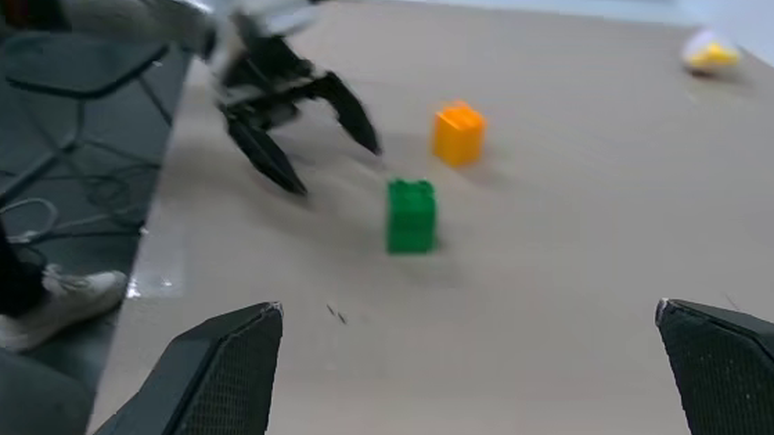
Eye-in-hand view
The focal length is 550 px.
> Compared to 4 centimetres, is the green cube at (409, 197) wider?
no
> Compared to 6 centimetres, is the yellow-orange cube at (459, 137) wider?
no
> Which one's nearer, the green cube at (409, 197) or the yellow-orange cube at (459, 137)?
the green cube
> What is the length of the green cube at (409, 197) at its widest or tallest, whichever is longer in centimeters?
approx. 4.5 centimetres
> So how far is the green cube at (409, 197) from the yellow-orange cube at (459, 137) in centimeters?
approx. 11.2 centimetres
